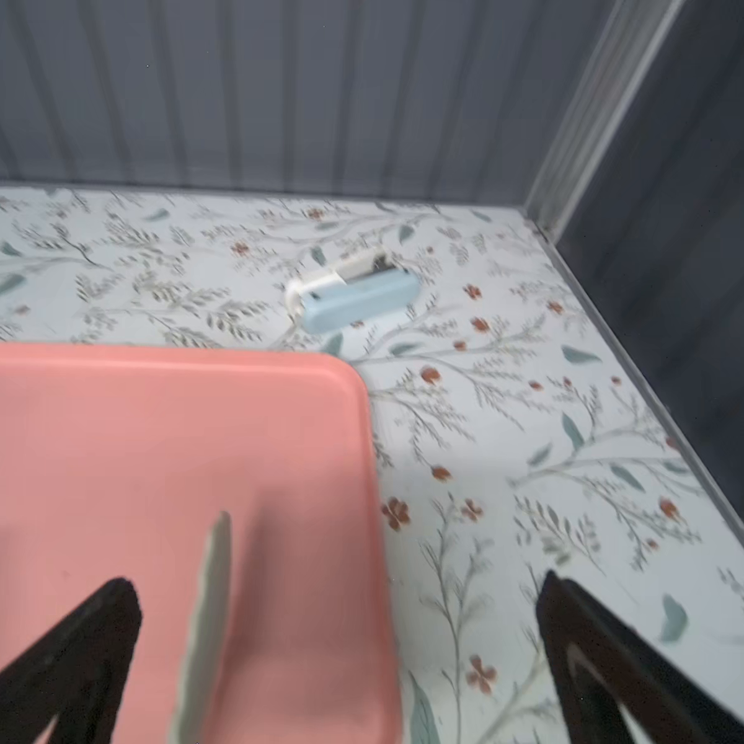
How far in front of the tool tip does the pink tray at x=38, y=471 sit along the tool axis, ignoring sideways offset? In mm, please.
=> 114 mm
Q: lateral offset of the pink tray from the end effector's fingertips. In mm, please.
=> left: 167 mm
